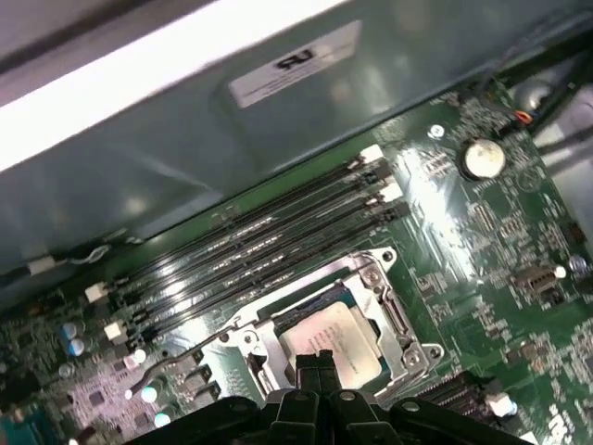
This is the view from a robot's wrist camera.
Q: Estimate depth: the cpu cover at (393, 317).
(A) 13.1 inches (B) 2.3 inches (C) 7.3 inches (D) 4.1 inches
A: C
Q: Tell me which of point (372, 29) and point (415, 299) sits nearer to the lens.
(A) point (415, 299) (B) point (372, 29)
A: B
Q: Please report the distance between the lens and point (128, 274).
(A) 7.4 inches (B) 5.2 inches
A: A
